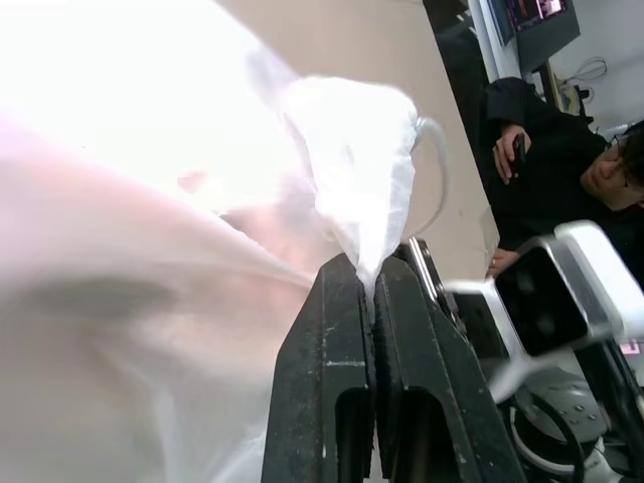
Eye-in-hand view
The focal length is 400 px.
the point at <566, 194> distance from lens (mm): 947
closer: the point at <314, 142> or the point at <451, 326>: point at <451, 326>
farther object (the point at <333, 370> | the point at <324, 135>): point at <324, 135>
the point at <363, 169> depth estimate (mm): 96
the point at <393, 142> camera depth (mm): 100
